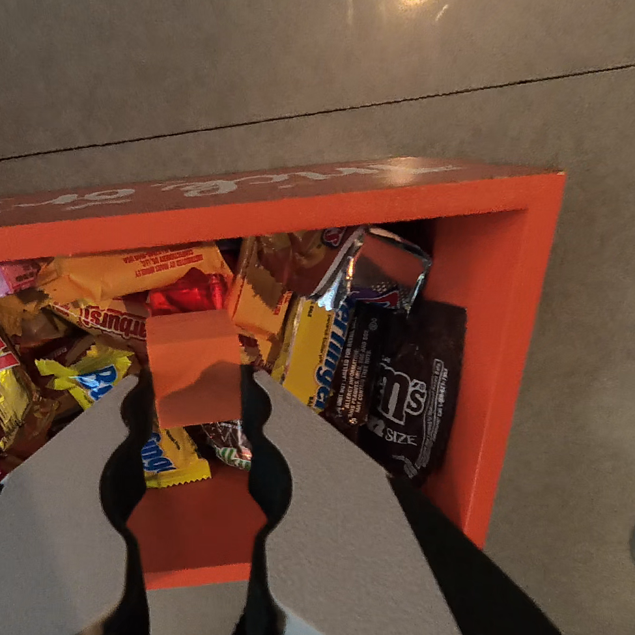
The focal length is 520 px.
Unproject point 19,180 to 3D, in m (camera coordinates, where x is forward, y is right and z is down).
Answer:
(0.207, -0.121, -0.054)

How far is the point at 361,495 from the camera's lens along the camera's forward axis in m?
0.09

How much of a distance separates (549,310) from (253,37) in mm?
183

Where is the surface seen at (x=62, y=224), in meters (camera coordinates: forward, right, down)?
(0.124, -0.062, -0.022)

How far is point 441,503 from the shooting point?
0.657ft

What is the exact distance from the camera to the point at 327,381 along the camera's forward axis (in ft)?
0.70

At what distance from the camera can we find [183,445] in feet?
0.68

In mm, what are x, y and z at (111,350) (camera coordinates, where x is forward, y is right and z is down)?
(178, -74, 12)

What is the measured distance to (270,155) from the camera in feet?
0.76

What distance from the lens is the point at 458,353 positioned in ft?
0.62

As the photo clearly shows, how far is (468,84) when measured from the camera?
247mm

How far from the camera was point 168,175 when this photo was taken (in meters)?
0.22

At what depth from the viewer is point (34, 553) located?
67mm
